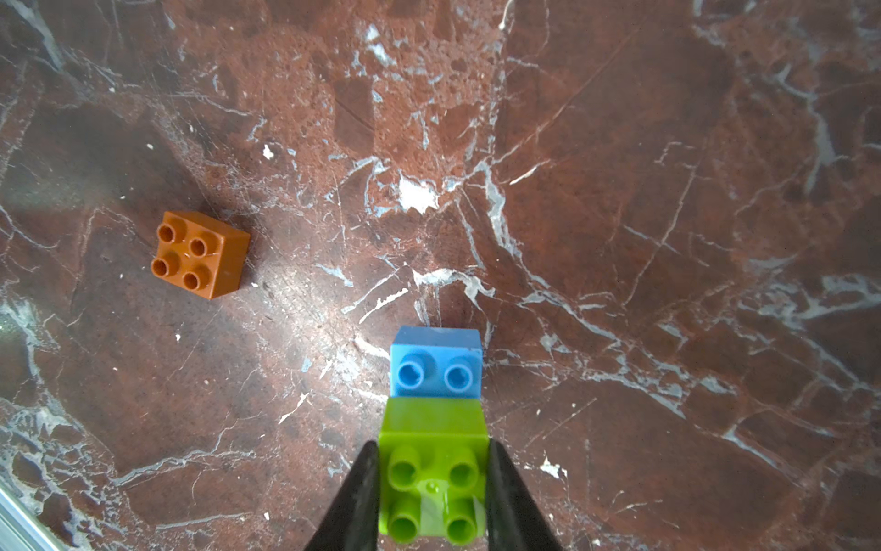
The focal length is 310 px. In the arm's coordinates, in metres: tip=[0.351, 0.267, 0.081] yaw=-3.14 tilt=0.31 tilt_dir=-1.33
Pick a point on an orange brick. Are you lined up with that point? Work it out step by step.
Orange brick: pixel (201, 256)
Going straight down, the gripper lands at: (432, 454)
Offset right in the picture ~ -0.112 m
Offset up in the picture ~ 0.051 m
Picture right, in the arm's axes = (cos(yaw), sin(yaw)) = (cos(-3.14), sin(-3.14)) = (-1.000, -0.002)
Picture up, in the arm's axes = (-sin(yaw), cos(yaw)) = (0.002, -1.000)
Move = offset right * picture right + offset up * picture up = -0.112 * (-1.000, -0.002) + 0.051 * (0.002, -1.000) = (0.112, -0.051) m
New position = tip + move = (0.351, 0.267) + (0.112, -0.051) = (0.463, 0.216) m
Distance to move = sqrt(0.112**2 + (-0.051)**2) = 0.123 m
Lined up (within 0.02 m)? 0.123 >= 0.02, so no
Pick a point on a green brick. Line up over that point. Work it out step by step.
Green brick: pixel (432, 420)
Going straight down, the gripper lands at: (432, 454)
Offset right in the picture ~ 0.000 m
Offset up in the picture ~ 0.011 m
Picture right, in the arm's axes = (cos(yaw), sin(yaw)) = (cos(-3.14), sin(-3.14)) = (-1.000, -0.002)
Picture up, in the arm's axes = (-sin(yaw), cos(yaw)) = (0.002, -1.000)
Move = offset right * picture right + offset up * picture up = 0.000 * (-1.000, -0.002) + 0.011 * (0.002, -1.000) = (0.000, -0.011) m
New position = tip + move = (0.351, 0.267) + (0.000, -0.011) = (0.351, 0.256) m
Distance to move = sqrt(0.000**2 + (-0.011)**2) = 0.011 m
Lined up before the move (within 0.02 m)? 0.011 < 0.02, so yes
